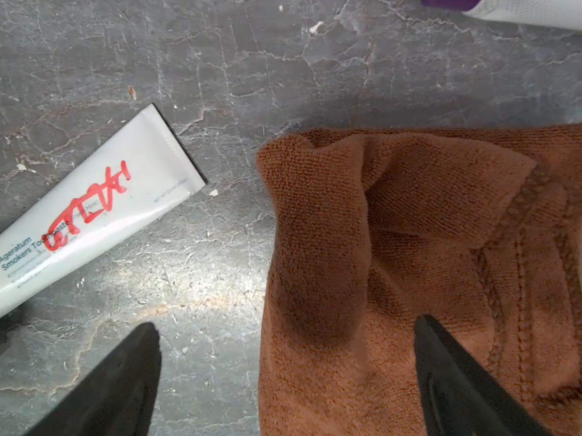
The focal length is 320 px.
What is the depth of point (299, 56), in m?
0.162
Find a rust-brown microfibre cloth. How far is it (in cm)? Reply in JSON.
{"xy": [433, 222], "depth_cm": 12.3}
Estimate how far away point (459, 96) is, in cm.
15.8
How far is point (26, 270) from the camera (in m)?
0.160
